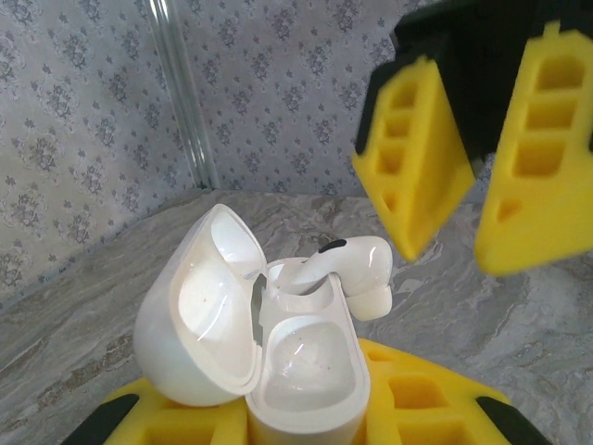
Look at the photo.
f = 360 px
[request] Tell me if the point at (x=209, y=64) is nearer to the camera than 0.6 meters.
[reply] No
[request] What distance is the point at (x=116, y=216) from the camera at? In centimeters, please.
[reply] The depth is 66.5 centimeters.
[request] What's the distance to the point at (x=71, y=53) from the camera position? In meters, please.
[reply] I'd say 0.572 meters.
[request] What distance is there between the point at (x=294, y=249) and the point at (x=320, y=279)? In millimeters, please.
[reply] 421 millimeters
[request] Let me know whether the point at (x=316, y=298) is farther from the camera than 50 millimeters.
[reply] Yes
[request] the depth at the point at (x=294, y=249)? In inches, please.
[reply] It's 20.7 inches away.
